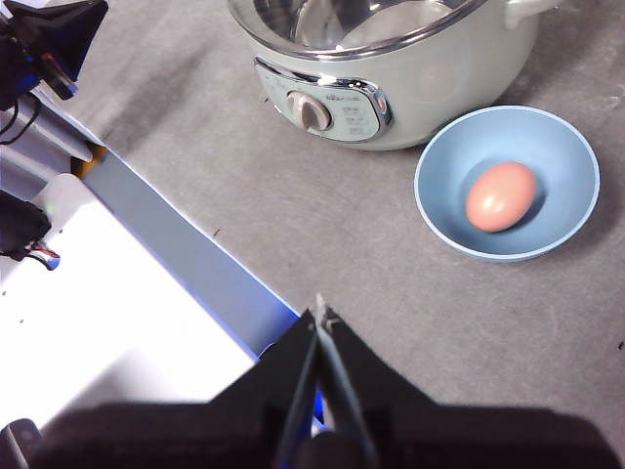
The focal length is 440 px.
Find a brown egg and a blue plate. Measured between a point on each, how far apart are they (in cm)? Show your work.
Brown egg: pixel (502, 195), depth ≈ 32.4 cm
Blue plate: pixel (486, 137), depth ≈ 35.1 cm
Offset in the image plane ≈ 4.9 cm
Depth offset = 35.1 - 32.4 = 2.7 cm
Total distance = √(offset in the image plane² + depth offset²) = √(4.9² + 2.7²) = 5.6 cm
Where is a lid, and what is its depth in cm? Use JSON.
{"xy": [317, 29], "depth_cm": 41.2}
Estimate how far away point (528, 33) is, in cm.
33.1
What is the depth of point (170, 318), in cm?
43.0
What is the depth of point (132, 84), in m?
0.562
